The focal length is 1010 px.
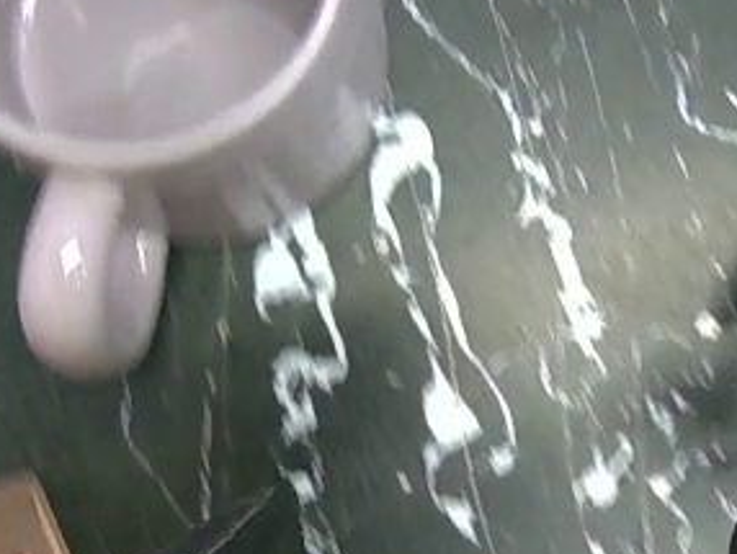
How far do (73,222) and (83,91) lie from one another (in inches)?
3.56

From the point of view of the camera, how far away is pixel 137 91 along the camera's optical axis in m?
0.30

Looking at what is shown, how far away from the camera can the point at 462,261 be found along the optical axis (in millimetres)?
290

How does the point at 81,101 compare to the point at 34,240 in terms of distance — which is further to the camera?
the point at 81,101

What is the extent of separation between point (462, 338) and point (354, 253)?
0.04 meters

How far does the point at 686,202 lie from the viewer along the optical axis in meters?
0.29

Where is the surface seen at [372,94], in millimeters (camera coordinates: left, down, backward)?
(-2, -47, -274)

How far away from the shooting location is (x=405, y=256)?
0.953ft

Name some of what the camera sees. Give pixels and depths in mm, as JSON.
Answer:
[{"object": "table", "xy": [568, 153], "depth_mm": 291}]

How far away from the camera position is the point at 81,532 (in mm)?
288

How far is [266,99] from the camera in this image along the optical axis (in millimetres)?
208

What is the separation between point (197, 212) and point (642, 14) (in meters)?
0.14

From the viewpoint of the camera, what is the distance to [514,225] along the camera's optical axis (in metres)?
0.29

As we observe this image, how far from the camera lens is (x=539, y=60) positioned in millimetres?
294

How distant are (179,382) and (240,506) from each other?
15.5cm

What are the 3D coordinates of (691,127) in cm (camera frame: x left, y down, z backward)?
(-9.4, -4.4, -29.0)

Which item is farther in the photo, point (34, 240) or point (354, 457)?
point (354, 457)
